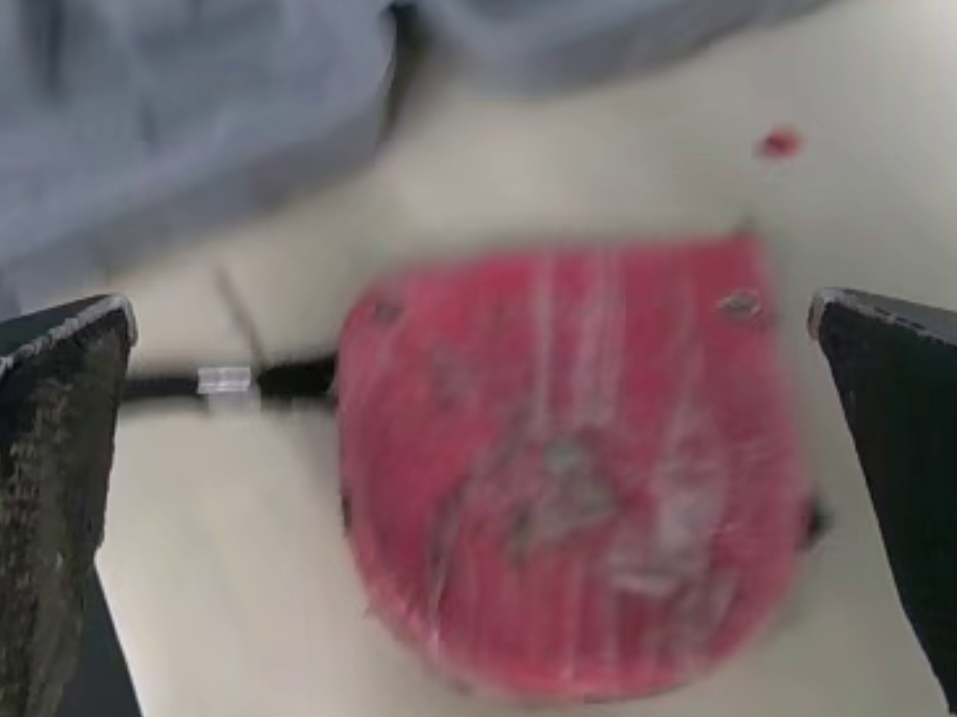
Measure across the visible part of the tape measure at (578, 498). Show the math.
Actual span ≈ 5.9 cm
Endpoints: (551, 246), (601, 699)
Apparent span = √((601 - 551)² + (699 - 246)²) = 456 px
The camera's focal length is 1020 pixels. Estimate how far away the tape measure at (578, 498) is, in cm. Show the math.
Depth = focal length × actual span / apparent span = 1020 × 5.9 / 456 = 13.2 cm
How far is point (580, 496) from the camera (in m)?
0.13
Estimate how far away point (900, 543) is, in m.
0.09
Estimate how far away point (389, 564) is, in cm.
12.7
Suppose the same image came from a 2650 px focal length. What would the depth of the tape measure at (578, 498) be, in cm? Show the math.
Depth = focal length × actual span / apparent span = 2650 × 5.9 / 456 = 34.3 cm
